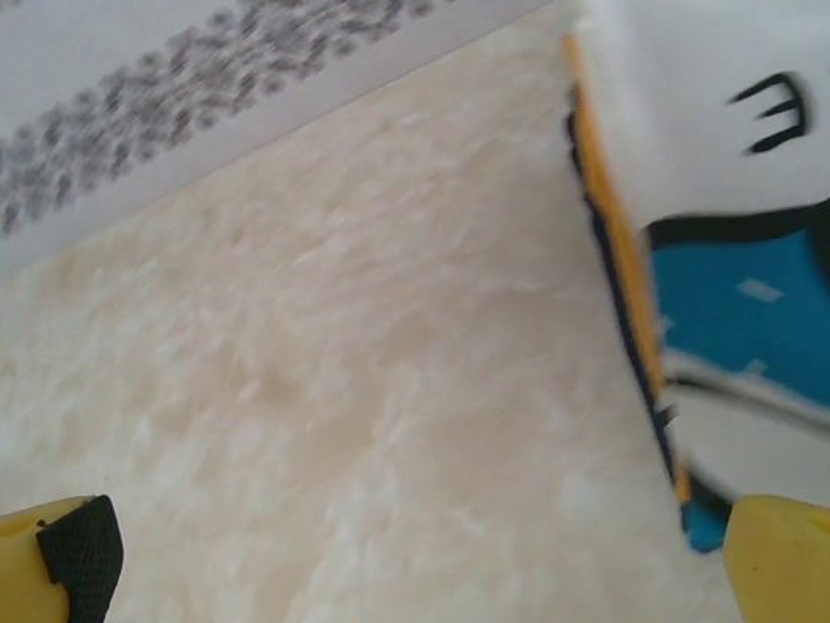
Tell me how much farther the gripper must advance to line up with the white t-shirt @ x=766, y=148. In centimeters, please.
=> Around 9.5 cm.
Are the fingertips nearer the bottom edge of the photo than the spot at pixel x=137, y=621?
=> No.
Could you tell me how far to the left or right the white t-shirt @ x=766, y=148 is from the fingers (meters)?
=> Right by 0.092 m.
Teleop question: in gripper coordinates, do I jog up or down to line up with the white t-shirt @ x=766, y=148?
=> Up.
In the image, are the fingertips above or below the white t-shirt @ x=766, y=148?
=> Below.
